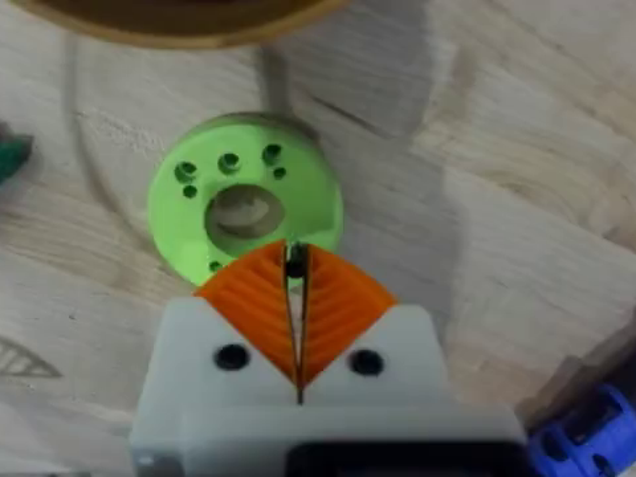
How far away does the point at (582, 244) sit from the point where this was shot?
Approximately 26.2 cm.
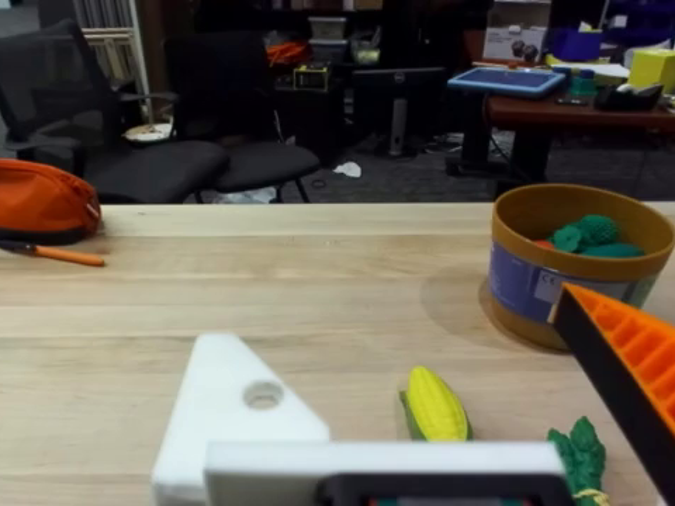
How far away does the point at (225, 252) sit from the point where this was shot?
Approximately 57.2 cm.
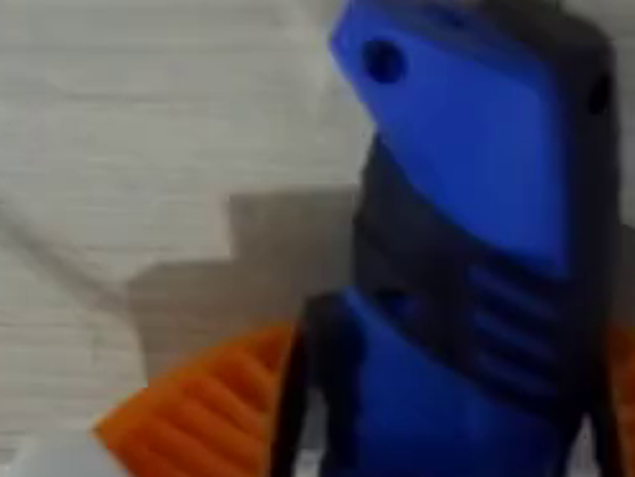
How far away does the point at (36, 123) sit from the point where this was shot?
Approximately 18.1 cm.
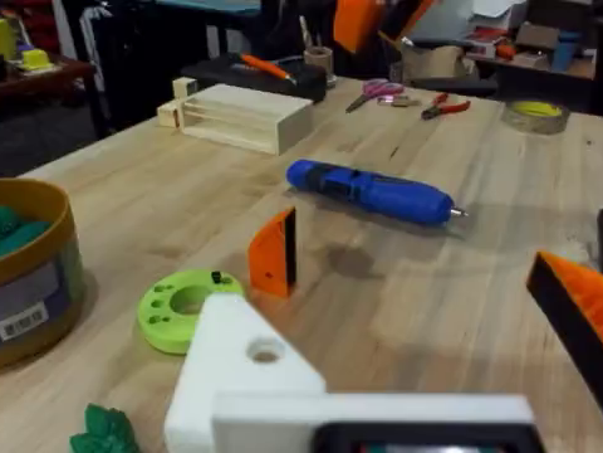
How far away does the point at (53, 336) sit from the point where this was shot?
Approximately 36.8 cm.
